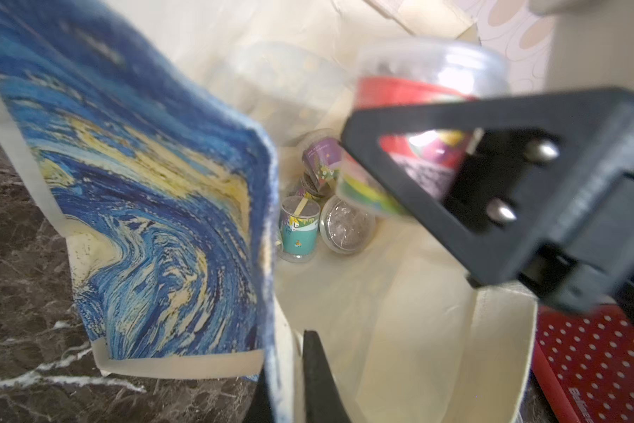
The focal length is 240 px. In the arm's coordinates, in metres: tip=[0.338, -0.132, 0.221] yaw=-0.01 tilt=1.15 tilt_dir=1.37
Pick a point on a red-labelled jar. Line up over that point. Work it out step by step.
Red-labelled jar: at (422, 84)
Spot straight below the gripper: (215, 379)
Gap right in the picture ≈ 0.021 m
Gap up in the picture ≈ 0.073 m
Picture right, in the arm's axes = (cos(yaw), sin(yaw)) = (cos(-0.01), sin(-0.01)) = (1.000, -0.010)
Picture up, in the arm's axes = (-sin(yaw), cos(yaw)) = (0.010, 1.000)
Move = gap right * picture right + gap up * picture up = 0.021 * (1.000, -0.010) + 0.073 * (0.010, 1.000) = (0.022, 0.073) m
New position = tip + move = (0.338, -0.132) + (0.022, 0.073) = (0.360, -0.059) m
Distance to move = sqrt(0.022^2 + 0.073^2) = 0.076 m
Lined up before the move (within 0.02 m)? 0.076 >= 0.02, so no
